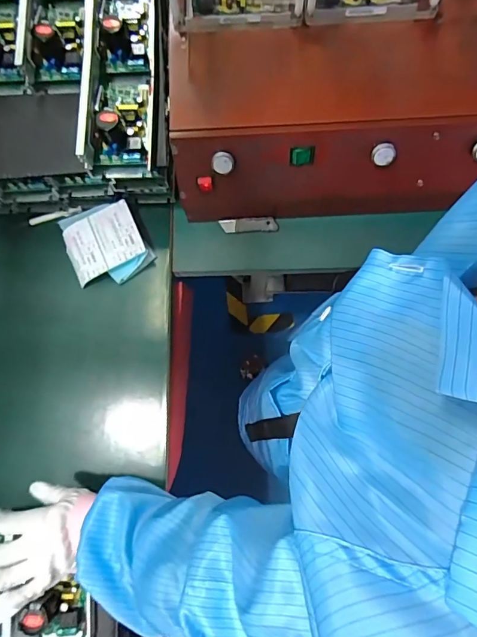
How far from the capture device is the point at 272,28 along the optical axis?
50.3 cm

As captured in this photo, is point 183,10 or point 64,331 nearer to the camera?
point 183,10

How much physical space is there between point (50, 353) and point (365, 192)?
1.646 ft

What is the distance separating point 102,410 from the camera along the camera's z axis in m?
0.625

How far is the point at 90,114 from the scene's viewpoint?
511 mm

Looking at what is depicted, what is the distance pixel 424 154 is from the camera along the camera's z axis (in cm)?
53.9

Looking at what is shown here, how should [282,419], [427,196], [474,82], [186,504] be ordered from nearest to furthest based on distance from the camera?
1. [186,504]
2. [282,419]
3. [474,82]
4. [427,196]

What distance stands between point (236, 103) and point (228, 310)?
0.903m

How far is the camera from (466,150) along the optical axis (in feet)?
1.739

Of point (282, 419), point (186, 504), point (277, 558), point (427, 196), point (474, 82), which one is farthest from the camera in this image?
point (427, 196)

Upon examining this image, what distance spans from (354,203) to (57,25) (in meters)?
0.449

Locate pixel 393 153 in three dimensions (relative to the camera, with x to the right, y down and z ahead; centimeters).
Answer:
(18.7, -20.0, 51.5)

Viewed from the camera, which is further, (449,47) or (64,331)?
(64,331)

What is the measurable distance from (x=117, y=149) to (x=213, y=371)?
86.2 centimetres

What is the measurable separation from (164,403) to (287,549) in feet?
1.394

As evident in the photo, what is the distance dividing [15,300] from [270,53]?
18.81 inches

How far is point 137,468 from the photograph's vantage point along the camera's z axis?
60.6cm

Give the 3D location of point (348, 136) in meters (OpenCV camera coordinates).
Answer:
(0.134, -0.221, 0.519)

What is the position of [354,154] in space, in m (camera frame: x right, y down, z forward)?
(0.147, -0.206, 0.539)

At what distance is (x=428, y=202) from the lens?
23.81 inches

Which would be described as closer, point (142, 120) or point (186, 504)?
point (186, 504)

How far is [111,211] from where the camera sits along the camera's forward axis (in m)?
0.629

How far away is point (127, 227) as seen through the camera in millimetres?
623
